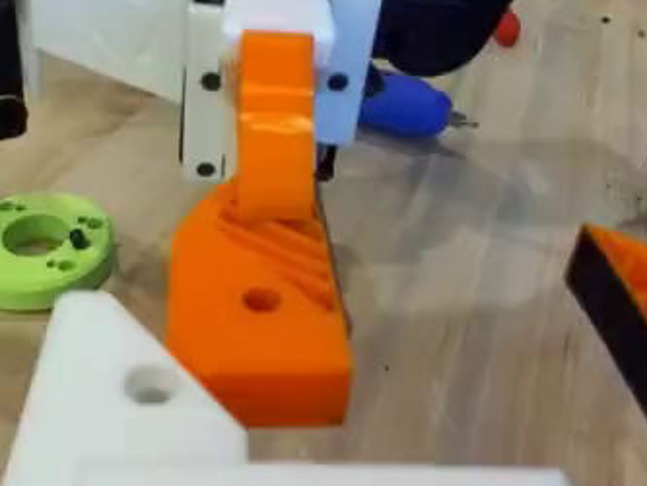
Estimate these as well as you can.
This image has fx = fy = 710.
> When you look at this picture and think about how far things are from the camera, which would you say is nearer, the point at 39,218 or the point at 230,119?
The point at 230,119, it seems.
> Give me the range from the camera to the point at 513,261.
45.8 cm, roughly.
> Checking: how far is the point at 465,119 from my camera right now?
Close to 59.1 cm.
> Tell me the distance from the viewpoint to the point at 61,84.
The camera is 57.2 cm from the point at 61,84.
